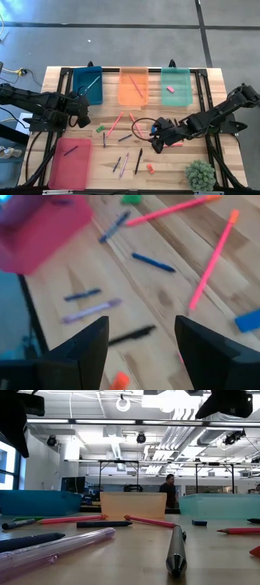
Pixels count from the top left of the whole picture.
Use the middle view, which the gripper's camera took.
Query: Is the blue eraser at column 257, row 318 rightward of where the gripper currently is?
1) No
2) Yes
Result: 2
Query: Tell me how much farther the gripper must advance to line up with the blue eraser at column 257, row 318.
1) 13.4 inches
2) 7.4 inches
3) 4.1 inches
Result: 3
